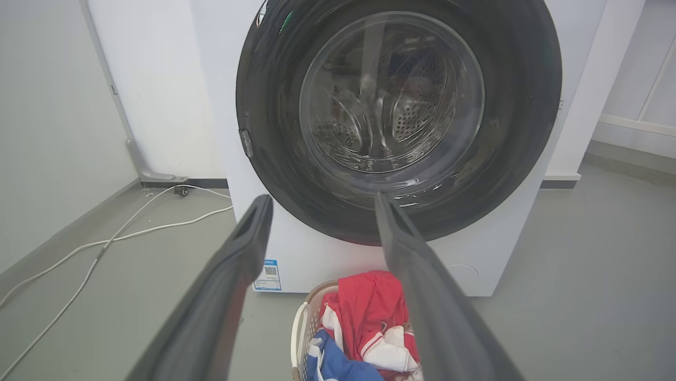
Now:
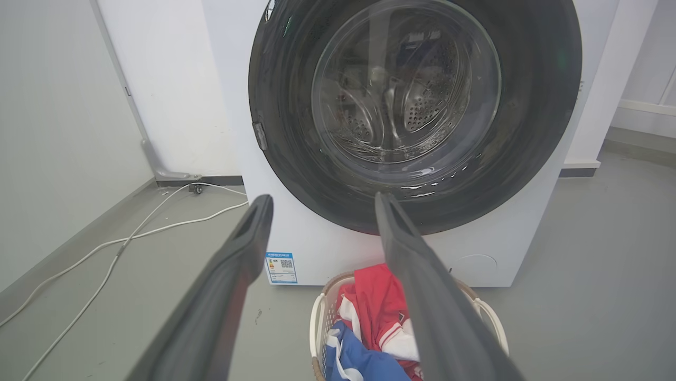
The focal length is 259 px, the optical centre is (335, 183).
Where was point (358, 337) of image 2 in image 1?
[340, 347]
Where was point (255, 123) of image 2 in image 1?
[242, 130]
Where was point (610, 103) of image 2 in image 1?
[591, 119]
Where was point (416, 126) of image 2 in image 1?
[404, 135]
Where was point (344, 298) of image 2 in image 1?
[327, 307]
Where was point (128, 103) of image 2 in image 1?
[114, 102]
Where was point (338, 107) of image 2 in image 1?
[326, 115]
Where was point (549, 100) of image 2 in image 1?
[531, 116]
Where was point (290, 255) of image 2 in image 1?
[275, 262]
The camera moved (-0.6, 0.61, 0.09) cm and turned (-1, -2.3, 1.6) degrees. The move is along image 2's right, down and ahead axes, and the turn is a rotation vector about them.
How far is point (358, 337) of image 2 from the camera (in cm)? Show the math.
Same point in image 1: (340, 347)
Lens distortion: small
Without the rotation = (340, 347) rotated by (1, 2.3, -1.6) degrees = (355, 341)
Disparity in y = 341 - 337 = 4 px, too small to triangulate
Depth: about 46.9 cm
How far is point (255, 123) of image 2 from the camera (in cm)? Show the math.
Same point in image 1: (242, 130)
Lens distortion: small
Without the rotation = (242, 130) rotated by (1, 2.3, -1.6) degrees = (252, 128)
Disparity in y = 128 - 123 = 5 px, too small to triangulate
Depth: about 42.7 cm
